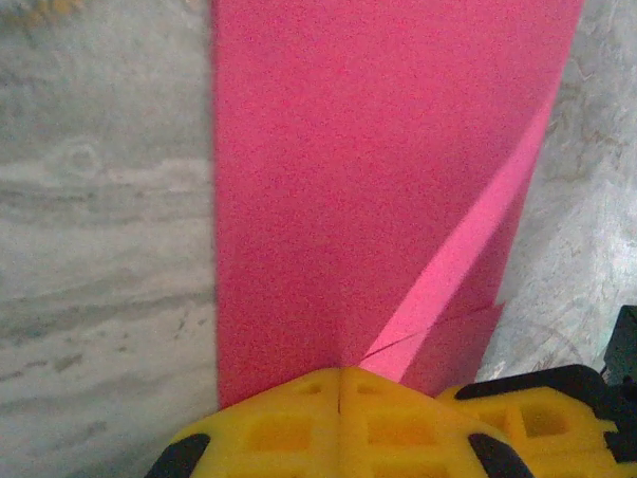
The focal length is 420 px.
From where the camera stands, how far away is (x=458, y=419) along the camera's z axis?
6.7cm

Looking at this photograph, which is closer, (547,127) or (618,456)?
(618,456)

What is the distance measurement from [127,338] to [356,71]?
0.177 feet

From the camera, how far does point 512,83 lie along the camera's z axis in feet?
0.34

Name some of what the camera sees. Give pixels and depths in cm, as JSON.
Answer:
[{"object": "paper", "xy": [357, 172], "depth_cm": 7.6}]

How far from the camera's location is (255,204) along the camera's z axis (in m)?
0.06

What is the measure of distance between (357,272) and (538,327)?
141 mm

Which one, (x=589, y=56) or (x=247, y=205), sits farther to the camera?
(x=589, y=56)

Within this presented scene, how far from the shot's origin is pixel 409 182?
88 millimetres

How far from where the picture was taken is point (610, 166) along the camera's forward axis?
0.598ft

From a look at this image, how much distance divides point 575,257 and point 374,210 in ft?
0.51

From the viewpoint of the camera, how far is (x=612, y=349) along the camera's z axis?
0.435 ft

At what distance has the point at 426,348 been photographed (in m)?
0.12

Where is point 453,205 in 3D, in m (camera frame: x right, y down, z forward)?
(0.034, -0.008, 0.103)

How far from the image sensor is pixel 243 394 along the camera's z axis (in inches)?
2.98

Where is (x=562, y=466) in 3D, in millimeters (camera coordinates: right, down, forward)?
(54, 51, 90)

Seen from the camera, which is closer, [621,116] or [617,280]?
[621,116]
